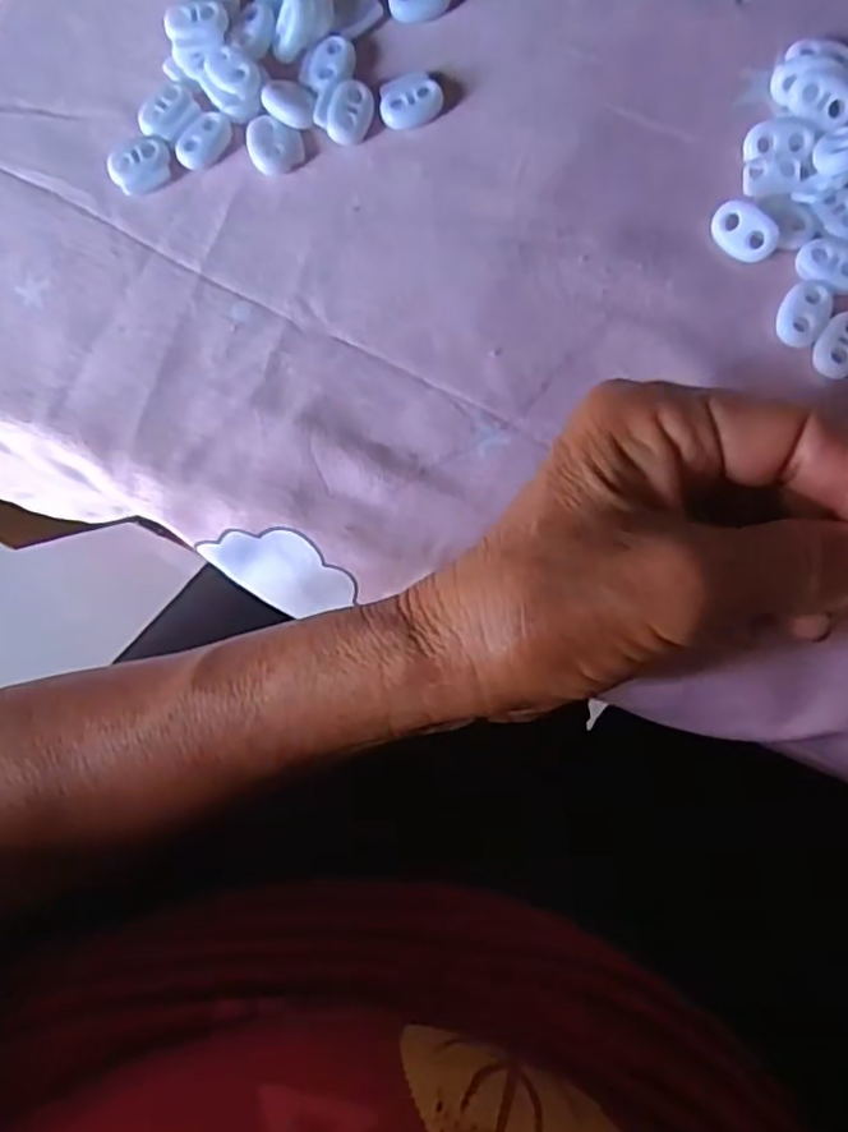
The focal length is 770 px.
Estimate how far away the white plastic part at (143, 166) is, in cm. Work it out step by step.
Edges: (106, 166), (170, 166)
Real size ≈ 2.3 cm
Apparent size = 170 − 106 = 64 px
Depth = focal length × real size ÷ apparent size = 770 × 2.3 ÷ 64 = 27.7 cm
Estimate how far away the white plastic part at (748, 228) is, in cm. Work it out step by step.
Edges: (710, 231), (779, 232)
Real size ≈ 2.3 cm
Apparent size = √((779 − 710)² + (232 − 231)²) = 69 px
Depth = focal length × real size ÷ apparent size = 770 × 2.3 ÷ 69 = 25.7 cm
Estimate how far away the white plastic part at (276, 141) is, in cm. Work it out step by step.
Edges: (269, 115), (269, 176)
Real size ≈ 2.2 cm
Apparent size = 176 − 115 = 61 px
Depth = focal length × real size ÷ apparent size = 770 × 2.2 ÷ 61 = 27.8 cm
